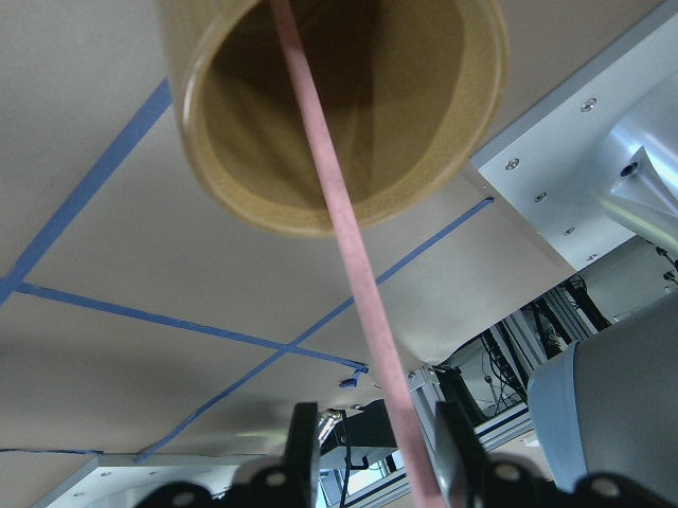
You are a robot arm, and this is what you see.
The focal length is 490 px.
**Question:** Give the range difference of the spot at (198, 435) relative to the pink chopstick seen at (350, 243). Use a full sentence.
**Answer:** In this image, the spot at (198, 435) is behind the pink chopstick seen at (350, 243) by roughly 0.443m.

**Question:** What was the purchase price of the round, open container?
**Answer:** The purchase price of the container cannot be determined from the photo.

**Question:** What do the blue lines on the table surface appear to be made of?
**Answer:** The blue lines appear to be made of adhesive tape.

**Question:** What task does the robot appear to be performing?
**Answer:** Placing a stick into or removing it from a cup

